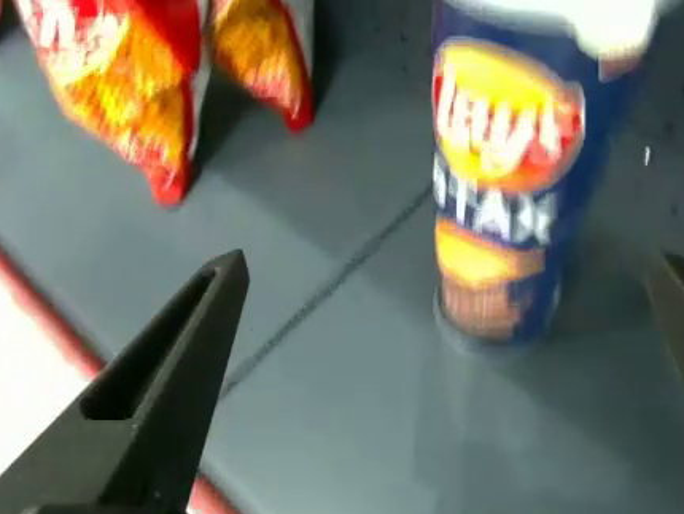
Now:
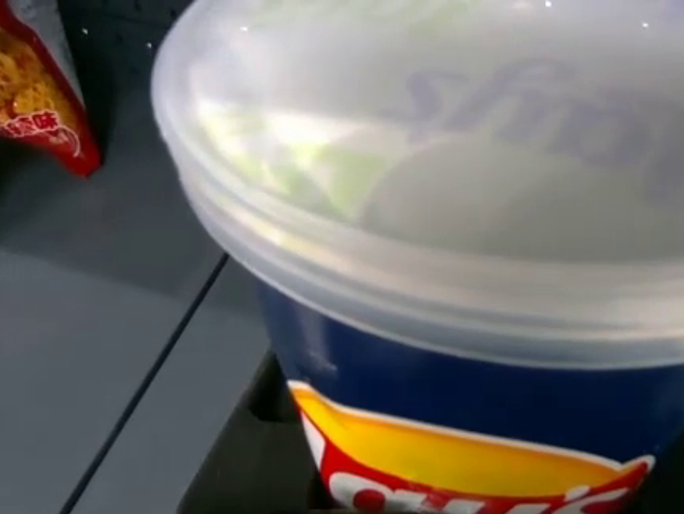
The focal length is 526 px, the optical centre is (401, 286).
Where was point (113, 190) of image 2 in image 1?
[313, 151]
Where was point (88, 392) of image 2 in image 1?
[251, 315]
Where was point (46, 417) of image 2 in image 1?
hidden
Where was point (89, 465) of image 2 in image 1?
[237, 372]
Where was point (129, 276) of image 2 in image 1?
[305, 229]
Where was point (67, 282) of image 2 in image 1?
[260, 221]
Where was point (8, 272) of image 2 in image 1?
[223, 201]
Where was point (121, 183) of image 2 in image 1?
[321, 146]
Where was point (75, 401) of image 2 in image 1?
[240, 320]
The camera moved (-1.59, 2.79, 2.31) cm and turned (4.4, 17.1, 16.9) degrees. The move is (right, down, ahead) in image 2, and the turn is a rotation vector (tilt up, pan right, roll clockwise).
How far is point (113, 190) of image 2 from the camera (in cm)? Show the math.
Match in image 1: (313, 151)
Lens distortion: small
Without the rotation = (313, 151) rotated by (-4.4, -17.1, -16.9) degrees = (108, 239)
Parallax in y = 239 - 190 = 49 px
Pixels from centre = 239 - 286 = -47 px
Depth = (focal length × move down - pixels from centre × move ahead) / parallax = (526 × 2.79 - (-47) × 2.31) / 49 = (1467.54 - (-108.57)) / 49 = 1576.11 / 49 = 32.2 cm
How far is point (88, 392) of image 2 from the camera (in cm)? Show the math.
Match in image 1: (251, 315)
Lens distortion: small
Without the rotation = (251, 315) rotated by (-4.4, -17.1, -16.9) degrees = (84, 437)
Parallax in y = 437 - 392 = 45 px
Pixels from centre = 437 - 286 = 151 px
Depth = (focal length × move down - pixels from centre × move ahead) / parallax = (526 × 2.79 - 151 × 2.31) / 45 = (1467.54 - 348.81) / 45 = 1118.73 / 45 = 24.9 cm
